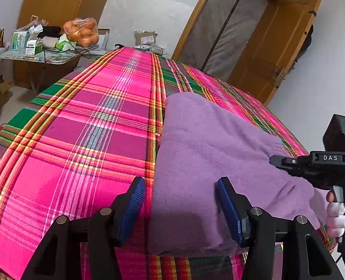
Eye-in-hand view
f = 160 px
Looking at this photo, what's the depth of the pink plaid bedspread @ (x=86, y=126) in cm? Leave out the unit.
15.8
What is the depth value of the purple knit garment @ (x=210, y=157) in cm? Leave out the unit.
14.0
distance the wooden door @ (x=282, y=49) and the surface at (x=234, y=28)
Give it in cm. Leave out the unit.
92.9
Find the depth of the wooden door @ (x=282, y=49). Give it in cm. Leave out the unit.
97.6
Tell me whether the surface at (x=205, y=24) is closer to the camera than the surface at (x=105, y=131). Return a boolean.
False
depth from camera for the surface at (x=234, y=28)
Give it in cm. Leave out the unit.
160.0
